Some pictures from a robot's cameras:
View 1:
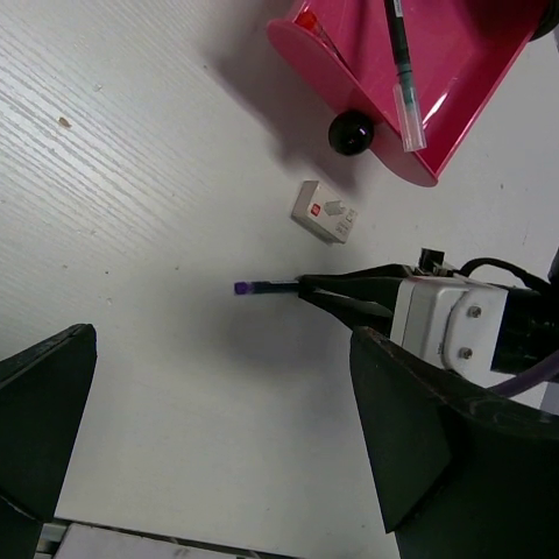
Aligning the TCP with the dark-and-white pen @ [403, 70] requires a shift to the right.
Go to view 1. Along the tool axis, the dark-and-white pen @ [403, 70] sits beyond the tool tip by 208 mm.
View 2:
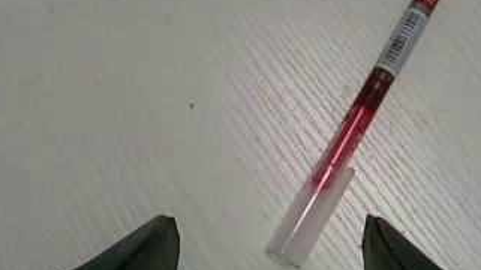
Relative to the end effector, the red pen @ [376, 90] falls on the right.
